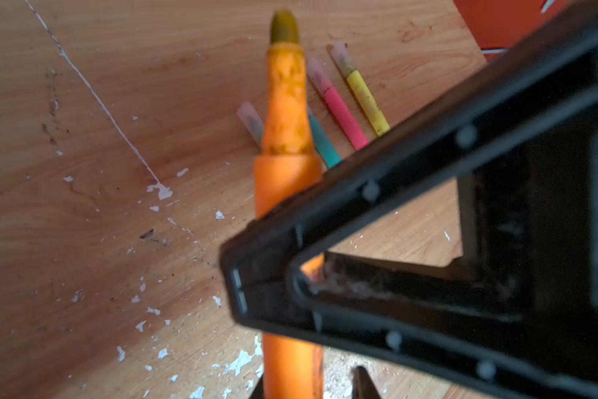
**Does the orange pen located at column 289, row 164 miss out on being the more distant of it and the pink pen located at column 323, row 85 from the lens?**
Yes.

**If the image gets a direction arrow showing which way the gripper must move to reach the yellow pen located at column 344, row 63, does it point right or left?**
Right.

